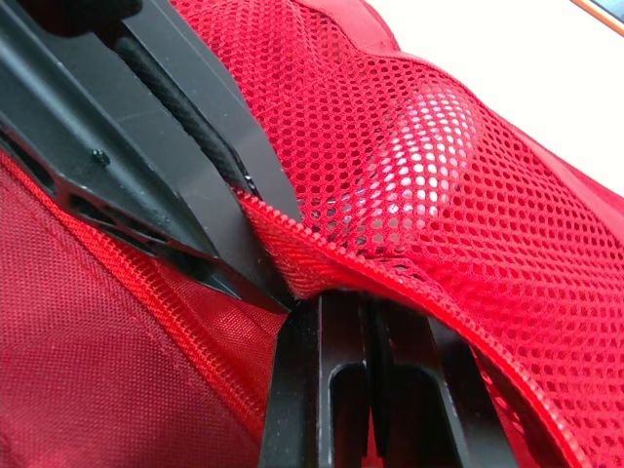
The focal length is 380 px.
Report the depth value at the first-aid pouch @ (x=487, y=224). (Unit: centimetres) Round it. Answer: Roughly 10 centimetres.
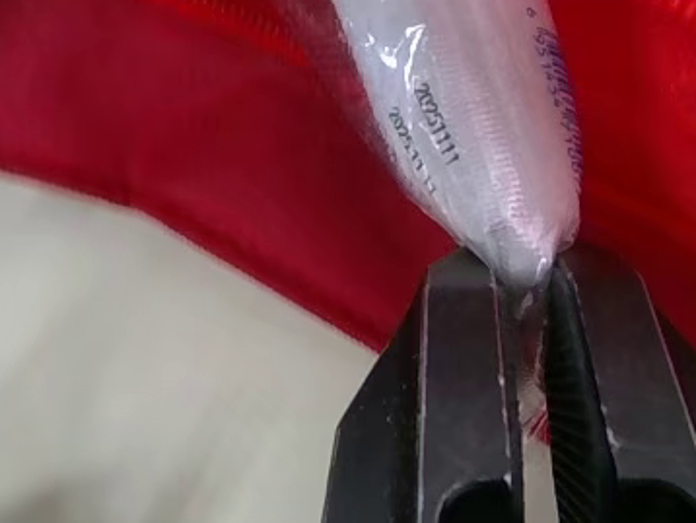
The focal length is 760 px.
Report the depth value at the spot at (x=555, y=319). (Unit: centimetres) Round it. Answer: Roughly 8 centimetres.
